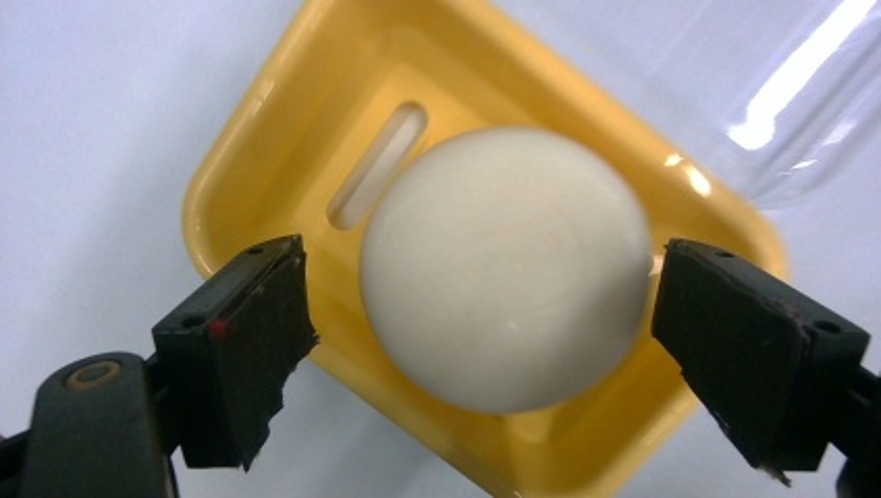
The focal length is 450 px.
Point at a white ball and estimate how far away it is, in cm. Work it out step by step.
Pixel: (505, 268)
Edges: (362, 270), (649, 270)
Apparent span = 649 - 362 = 287 px
Real span ≈ 6.6 cm
Distance = focal length × real span / apparent span = 450 × 6.6 / 287 = 10.3 cm
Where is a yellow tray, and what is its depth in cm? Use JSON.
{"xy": [246, 167], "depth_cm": 12.3}
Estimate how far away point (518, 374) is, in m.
0.106
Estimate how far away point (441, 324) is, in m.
0.106
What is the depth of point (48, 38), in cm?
15.0
